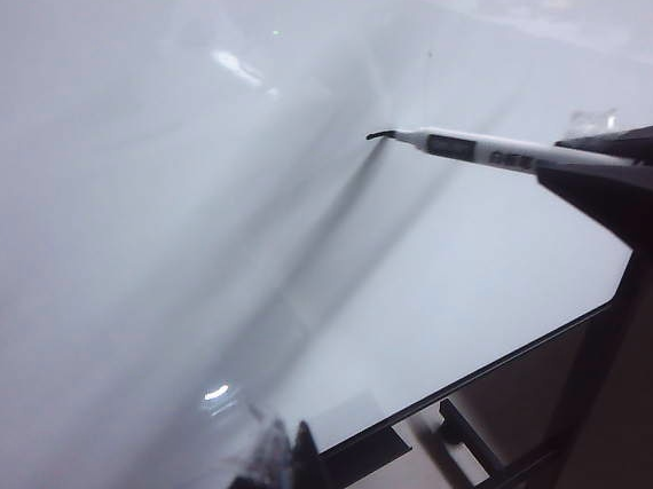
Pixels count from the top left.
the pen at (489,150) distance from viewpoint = 0.26 m.
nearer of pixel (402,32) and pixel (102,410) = Pixel (402,32).
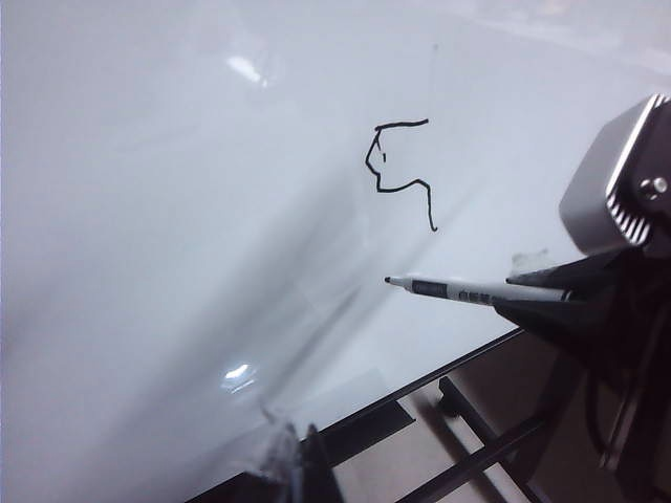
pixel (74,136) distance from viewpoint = 0.21 m.
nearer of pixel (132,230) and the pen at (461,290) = Pixel (132,230).
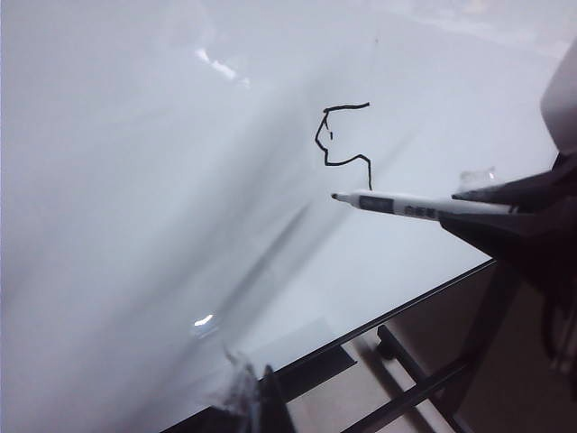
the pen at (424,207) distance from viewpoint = 0.26 m.
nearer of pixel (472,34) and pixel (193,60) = Pixel (193,60).
